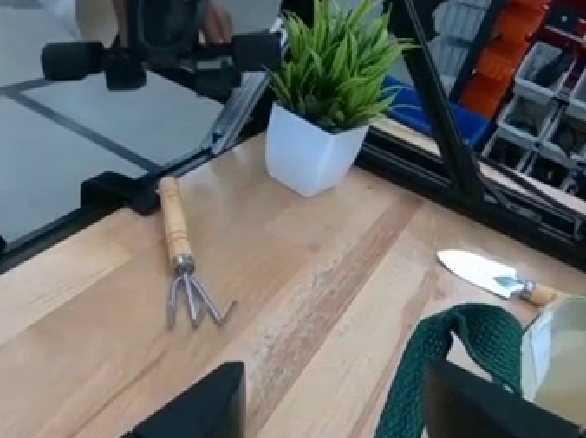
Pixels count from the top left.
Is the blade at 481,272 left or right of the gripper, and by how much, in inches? 6.3 in to the right, approximately.
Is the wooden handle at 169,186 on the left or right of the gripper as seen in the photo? For the wooden handle at 169,186, it's left.
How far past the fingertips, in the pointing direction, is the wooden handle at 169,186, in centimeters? Looks like 33.4 cm.
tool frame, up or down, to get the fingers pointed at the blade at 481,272 You'd move down.
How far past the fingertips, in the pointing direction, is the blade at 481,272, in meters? 0.357 m or so.
